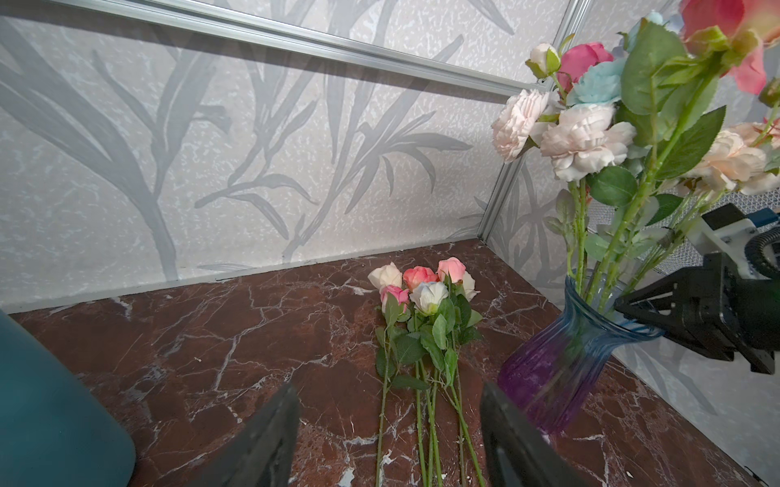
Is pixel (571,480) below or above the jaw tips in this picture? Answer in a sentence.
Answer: Pixel (571,480) appears below the jaw tips in the picture.
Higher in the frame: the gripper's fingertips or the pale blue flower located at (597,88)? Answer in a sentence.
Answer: The pale blue flower located at (597,88) is higher in the frame.
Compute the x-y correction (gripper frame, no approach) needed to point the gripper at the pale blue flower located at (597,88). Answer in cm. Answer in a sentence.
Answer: To center the pale blue flower located at (597,88) on the tool axis, the gripper moves 19.7 cm to the right and 9.4 cm up.
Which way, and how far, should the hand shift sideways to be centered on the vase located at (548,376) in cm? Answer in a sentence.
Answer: The lateral offset of the vase located at (548,376) from the gripper fingertips is 21.2 cm to the right.
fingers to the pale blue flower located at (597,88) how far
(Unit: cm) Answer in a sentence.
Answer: From the end effector fingertips to the pale blue flower located at (597,88) it is 31.2 cm.
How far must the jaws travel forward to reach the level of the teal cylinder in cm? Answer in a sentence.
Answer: The gripper's remaining advance to be level with the teal cylinder is 6.7 cm.
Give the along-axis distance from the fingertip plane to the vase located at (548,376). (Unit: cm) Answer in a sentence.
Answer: Looking down the gripper's axis, the fingertips are behind the vase located at (548,376) by 18.2 cm.
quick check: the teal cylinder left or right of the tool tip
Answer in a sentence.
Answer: Relative to the gripper, the teal cylinder is on the left.
